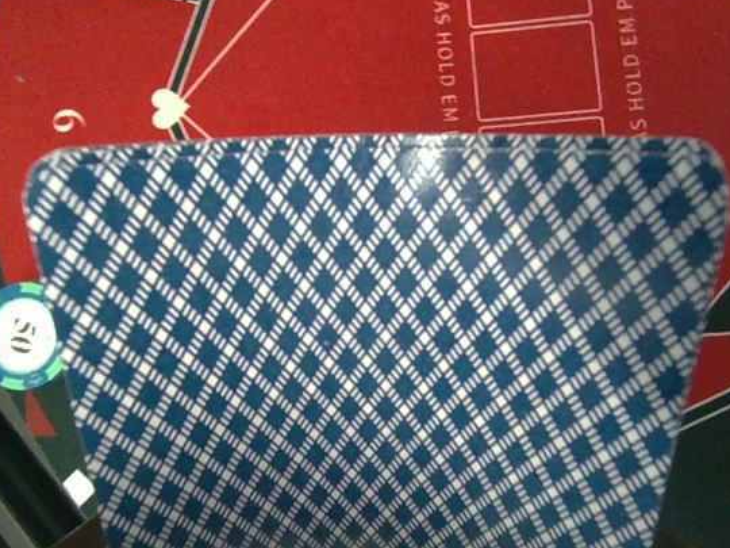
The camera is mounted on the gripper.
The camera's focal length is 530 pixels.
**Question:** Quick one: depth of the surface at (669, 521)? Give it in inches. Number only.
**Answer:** 7.2

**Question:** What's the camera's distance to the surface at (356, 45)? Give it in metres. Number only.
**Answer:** 0.209

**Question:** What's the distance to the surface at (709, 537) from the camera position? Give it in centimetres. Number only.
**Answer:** 18.2

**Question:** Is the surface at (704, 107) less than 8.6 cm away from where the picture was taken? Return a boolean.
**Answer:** false

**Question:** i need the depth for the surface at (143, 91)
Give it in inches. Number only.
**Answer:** 8.4

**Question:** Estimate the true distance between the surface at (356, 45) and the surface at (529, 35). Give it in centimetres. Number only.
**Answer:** 6.6

